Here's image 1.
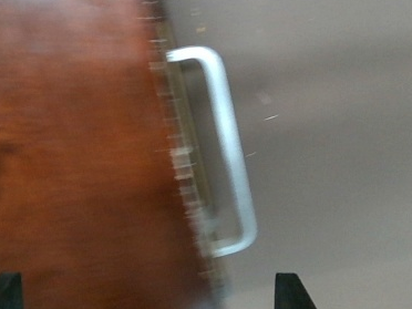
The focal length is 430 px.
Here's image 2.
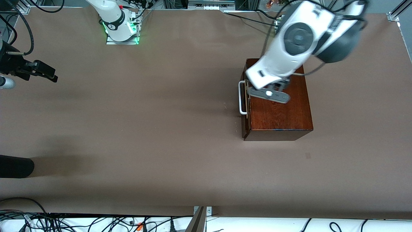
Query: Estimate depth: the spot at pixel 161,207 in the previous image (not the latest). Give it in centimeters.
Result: Along the camera's viewing axis, the spot at pixel 161,207 in the previous image (not the latest) is 27.0 centimeters out.
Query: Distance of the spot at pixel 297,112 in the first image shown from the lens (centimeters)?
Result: The depth of the spot at pixel 297,112 in the first image shown is 47.8 centimeters.
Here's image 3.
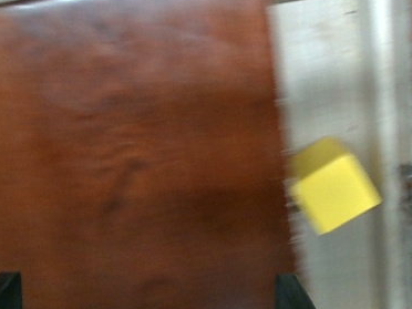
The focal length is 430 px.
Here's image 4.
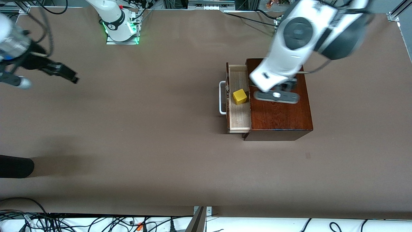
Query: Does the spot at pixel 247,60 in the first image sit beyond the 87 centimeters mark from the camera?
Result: No.
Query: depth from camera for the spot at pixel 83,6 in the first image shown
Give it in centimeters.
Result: The spot at pixel 83,6 in the first image shown sits 22.3 centimeters from the camera.
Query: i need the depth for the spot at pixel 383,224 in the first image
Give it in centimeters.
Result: From where the picture was taken, the spot at pixel 383,224 in the first image is about 54.0 centimeters away.
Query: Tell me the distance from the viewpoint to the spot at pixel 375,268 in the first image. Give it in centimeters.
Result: The spot at pixel 375,268 in the first image sits 56.2 centimeters from the camera.
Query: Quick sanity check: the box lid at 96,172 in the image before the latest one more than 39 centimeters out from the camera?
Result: No.
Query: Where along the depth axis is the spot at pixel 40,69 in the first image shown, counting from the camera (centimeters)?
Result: The camera sees the spot at pixel 40,69 in the first image shown at a depth of 23.2 centimeters.
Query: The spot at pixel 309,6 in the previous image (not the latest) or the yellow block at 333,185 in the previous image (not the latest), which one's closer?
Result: Measured from the camera, the closer of the yellow block at 333,185 in the previous image (not the latest) and the spot at pixel 309,6 in the previous image (not the latest) is the yellow block at 333,185 in the previous image (not the latest).
